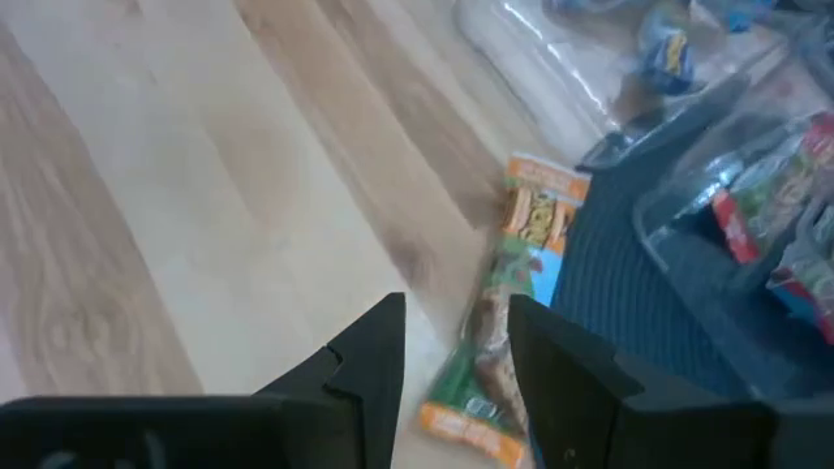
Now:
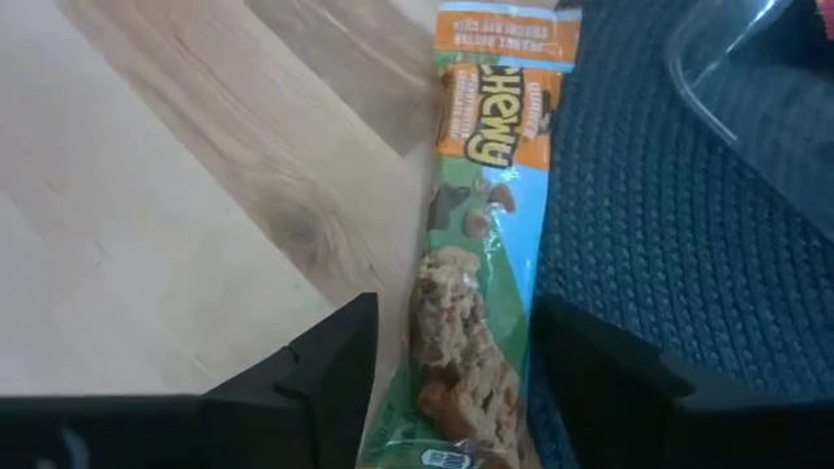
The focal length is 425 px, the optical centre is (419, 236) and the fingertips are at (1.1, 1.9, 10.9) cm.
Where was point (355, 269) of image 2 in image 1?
[437, 286]
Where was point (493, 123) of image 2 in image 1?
[536, 223]
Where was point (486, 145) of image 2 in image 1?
[531, 234]
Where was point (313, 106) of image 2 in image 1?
[426, 187]
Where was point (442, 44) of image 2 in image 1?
[511, 173]
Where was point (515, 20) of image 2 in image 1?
[553, 170]
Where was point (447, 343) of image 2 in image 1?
[495, 336]
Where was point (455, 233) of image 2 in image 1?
[508, 277]
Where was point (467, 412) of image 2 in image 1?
[500, 378]
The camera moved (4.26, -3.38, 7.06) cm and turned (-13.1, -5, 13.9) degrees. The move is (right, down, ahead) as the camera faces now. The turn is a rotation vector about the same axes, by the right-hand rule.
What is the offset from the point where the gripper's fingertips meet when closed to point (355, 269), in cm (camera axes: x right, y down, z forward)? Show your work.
Same point in image 1: (437, 286)
Lens distortion: small
Corrected for the turn = (437, 286) rotated by (13.1, 5, -13.9) degrees = (474, 179)
Disparity in x = 474 - 355 = 119 px
Pixels from centre = 474 - 419 = 55 px
Depth = (focal length * move right - pixels from centre * move ahead) / disparity = (425 * 4.26 - 55 * 7.06) / 119 = (1810.5 - 388.3) / 119 = 1422.2 / 119 = 12.0 cm
Right of the camera = (x - centre x) * depth / focal length = (355 - 419) * 12.0 / 425 = -1.8 cm
Down from the camera = (y - centre y) * depth / focal length = (269 - 236) * 12.0 / 425 = 0.9 cm
Offset = (right, down, depth) - fingertips = (-1.8, 0.9, 12.0) - (1.1, 1.9, 10.9) = (-2.9, -1.0, 1.1) cm
Between the fingers? maybe
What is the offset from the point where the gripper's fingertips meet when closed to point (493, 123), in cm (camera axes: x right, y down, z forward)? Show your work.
Same point in image 1: (536, 223)
Lens distortion: small
Corrected for the turn = (536, 223) rotated by (13.1, 5, -13.9) degrees = (563, 87)
Disparity in x = 563 - 493 = 70 px
Pixels from centre = 563 - 419 = 144 px
Depth = (focal length * move right - pixels from centre * move ahead) / disparity = (425 * 4.26 - 144 * 7.06) / 70 = (1810.5 - 1016.64) / 70 = 793.86 / 70 = 11.3 cm
Right of the camera = (x - centre x) * depth / focal length = (493 - 419) * 11.3 / 425 = 2.0 cm
Down from the camera = (y - centre y) * depth / focal length = (123 - 236) * 11.3 / 425 = -3.0 cm
Offset = (right, down, depth) - fingertips = (2.0, -3.0, 11.3) - (1.1, 1.9, 10.9) = (0.9, -4.9, 0.4) cm
Between the fingers? no
